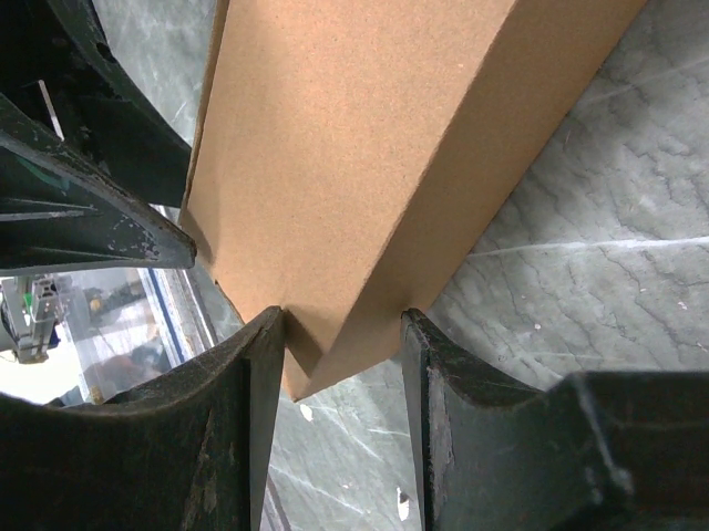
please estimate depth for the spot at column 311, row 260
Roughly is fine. 13cm
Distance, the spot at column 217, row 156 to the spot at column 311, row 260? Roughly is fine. 6cm
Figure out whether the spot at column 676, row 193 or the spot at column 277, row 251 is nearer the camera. the spot at column 676, row 193
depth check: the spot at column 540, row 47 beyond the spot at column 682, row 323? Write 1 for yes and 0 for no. 0
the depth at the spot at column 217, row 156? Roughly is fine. 16cm
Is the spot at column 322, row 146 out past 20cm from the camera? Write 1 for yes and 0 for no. 0
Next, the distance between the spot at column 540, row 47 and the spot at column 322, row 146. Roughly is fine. 6cm
